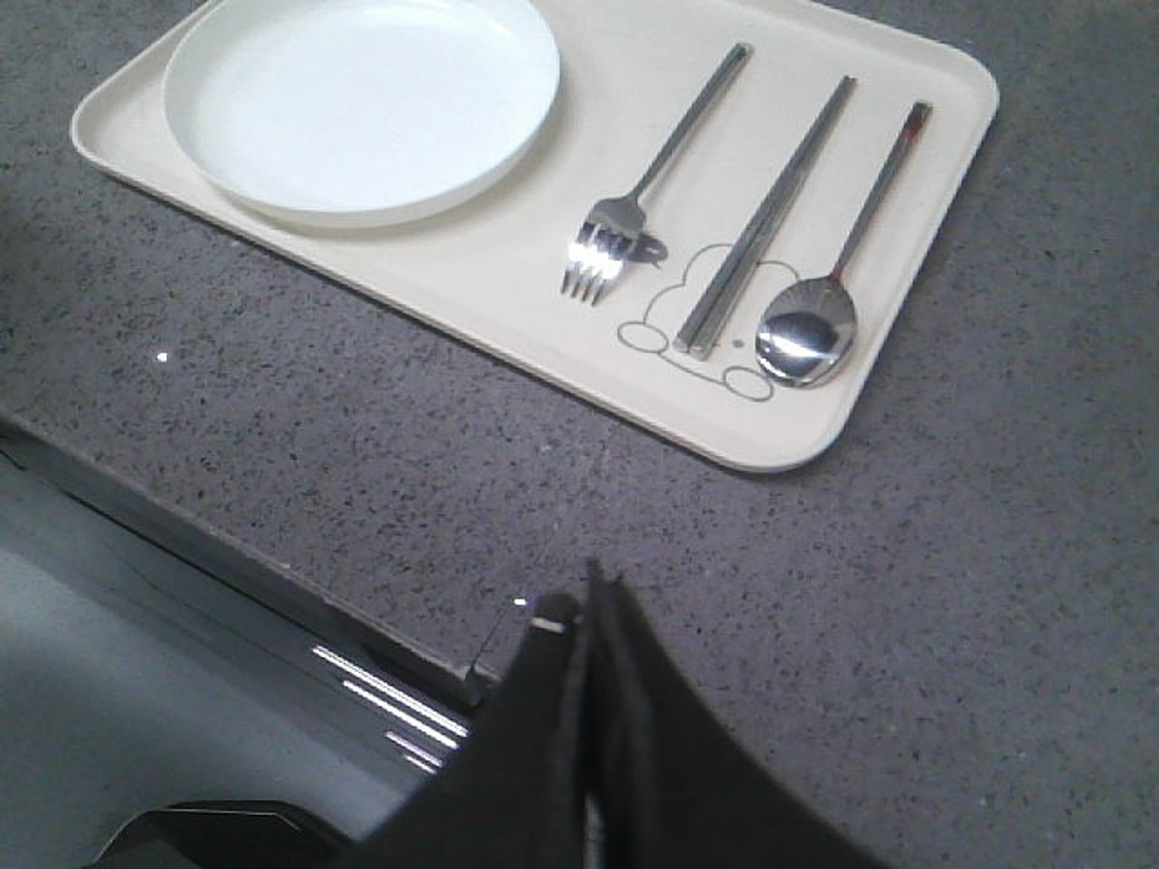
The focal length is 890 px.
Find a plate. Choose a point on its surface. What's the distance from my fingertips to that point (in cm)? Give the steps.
Where the fingertips would meet: at (596, 658), depth ~ 11.7 cm
Plate: at (332, 113), depth ~ 43.1 cm
Forward = object depth - fingertip depth = 43.1 - 11.7 = 31.4 cm
Right of the fingertips ~ -11.9 cm
Down from the fingertips ~ -17.6 cm
Straight-line distance = sqrt(forward**2 + right**2 + down**2) = sqrt(31.4**2 + (-11.9)**2 + (-17.6)**2) = 37.9 cm
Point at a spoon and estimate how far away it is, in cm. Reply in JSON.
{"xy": [806, 330], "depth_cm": 35.7}
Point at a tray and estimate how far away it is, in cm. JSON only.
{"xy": [477, 270], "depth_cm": 38.4}
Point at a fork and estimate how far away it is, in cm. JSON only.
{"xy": [613, 225], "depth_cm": 38.8}
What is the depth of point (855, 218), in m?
0.40
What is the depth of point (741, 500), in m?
0.33
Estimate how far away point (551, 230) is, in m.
0.40
